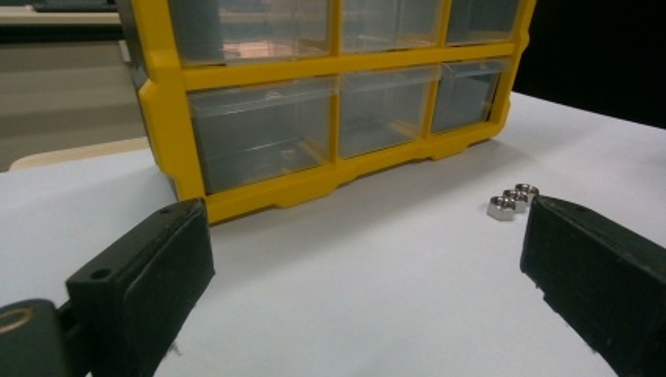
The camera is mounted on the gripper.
the nuts at pixel x=512, y=198 depth estimate: 30.2 centimetres
measured depth of the cabinet at pixel x=330, y=101: 28.8 centimetres
distance from camera to the spot at pixel x=517, y=362: 18.0 centimetres
line length the spot at pixel x=446, y=200 to the nuts at pixel x=512, y=198: 5.6 centimetres
the spot at pixel x=657, y=226 camera depth: 29.0 centimetres
3D distance between the cabinet at pixel x=330, y=101 and the spot at pixel x=517, y=362: 22.2 centimetres
deeper of the spot at pixel x=362, y=16 and the spot at pixel x=572, y=335: The spot at pixel x=362, y=16
